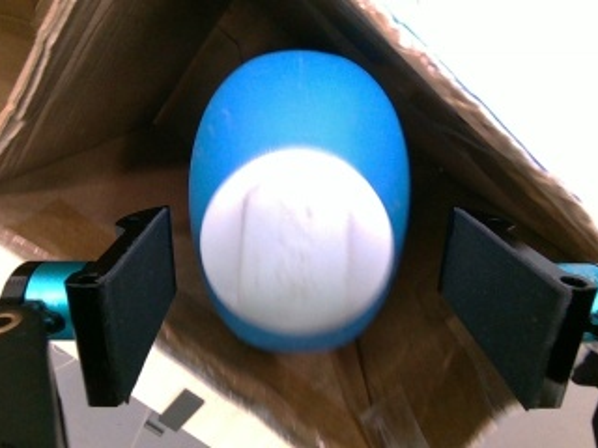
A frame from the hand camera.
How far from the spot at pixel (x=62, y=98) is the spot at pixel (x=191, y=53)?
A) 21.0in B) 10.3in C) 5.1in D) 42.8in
C

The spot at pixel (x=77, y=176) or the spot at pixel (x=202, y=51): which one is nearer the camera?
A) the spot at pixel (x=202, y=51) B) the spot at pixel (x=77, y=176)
B

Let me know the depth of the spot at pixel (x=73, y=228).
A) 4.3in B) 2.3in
A

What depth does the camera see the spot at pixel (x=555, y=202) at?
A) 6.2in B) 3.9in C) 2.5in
B

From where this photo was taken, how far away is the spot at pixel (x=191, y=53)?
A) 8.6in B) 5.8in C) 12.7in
A

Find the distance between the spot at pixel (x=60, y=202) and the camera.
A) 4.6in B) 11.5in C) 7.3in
A

